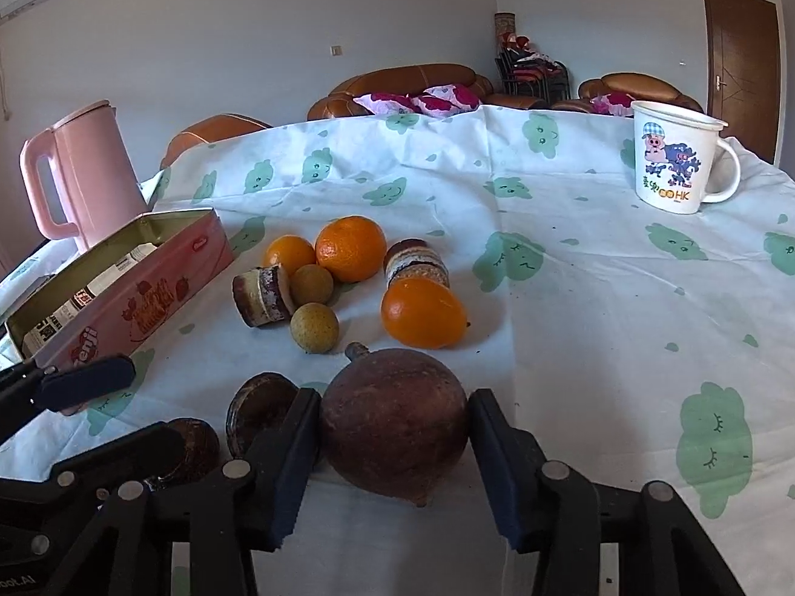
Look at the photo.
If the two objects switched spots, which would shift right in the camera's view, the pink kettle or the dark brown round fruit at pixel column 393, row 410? The pink kettle.
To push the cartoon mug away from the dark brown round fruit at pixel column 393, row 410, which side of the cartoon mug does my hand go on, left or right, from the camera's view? Left.
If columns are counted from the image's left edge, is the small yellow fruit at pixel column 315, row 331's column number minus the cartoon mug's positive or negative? Negative.
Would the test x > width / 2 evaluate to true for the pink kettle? No.
